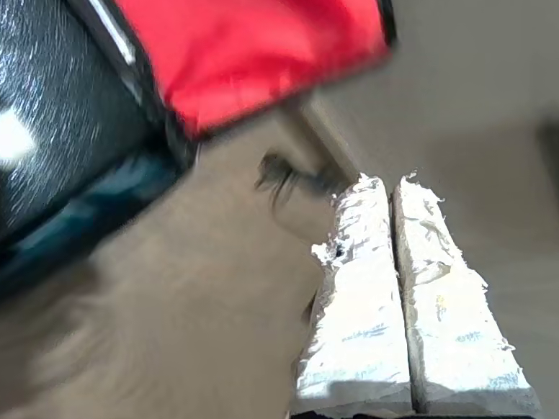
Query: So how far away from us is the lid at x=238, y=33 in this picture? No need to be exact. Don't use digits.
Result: Three hundred seventy-one millimetres.
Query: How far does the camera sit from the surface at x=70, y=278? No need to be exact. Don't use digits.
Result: Four hundred ninety-three millimetres.
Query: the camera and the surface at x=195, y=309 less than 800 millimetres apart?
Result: Yes.
